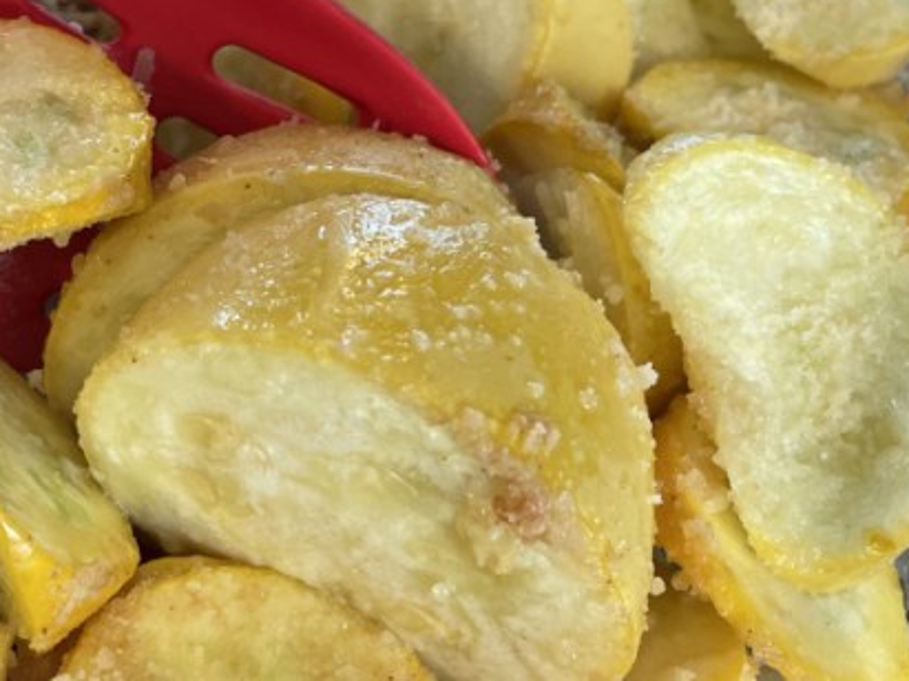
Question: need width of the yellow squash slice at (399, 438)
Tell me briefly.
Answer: I'd put it at 4.1 centimetres.

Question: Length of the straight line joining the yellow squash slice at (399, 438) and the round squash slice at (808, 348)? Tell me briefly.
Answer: Best guess: 5.8 centimetres.

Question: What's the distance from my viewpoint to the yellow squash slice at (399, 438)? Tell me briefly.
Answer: 26.6 centimetres, roughly.

